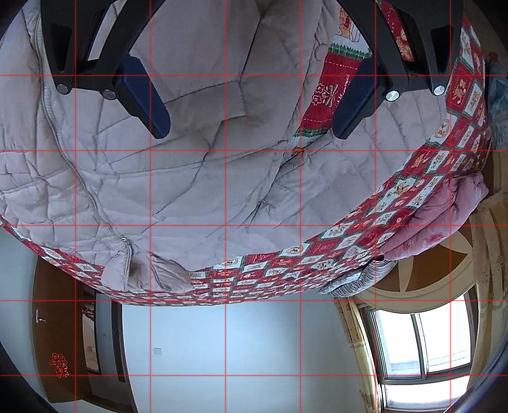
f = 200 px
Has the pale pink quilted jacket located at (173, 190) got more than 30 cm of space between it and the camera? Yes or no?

No

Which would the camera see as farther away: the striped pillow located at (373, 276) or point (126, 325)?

Point (126, 325)

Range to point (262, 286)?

84.3 cm

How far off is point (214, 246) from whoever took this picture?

33.8 cm

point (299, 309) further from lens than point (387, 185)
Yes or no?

Yes

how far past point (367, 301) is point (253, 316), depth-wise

61.2 cm

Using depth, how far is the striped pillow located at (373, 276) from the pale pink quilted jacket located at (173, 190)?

132.1 cm

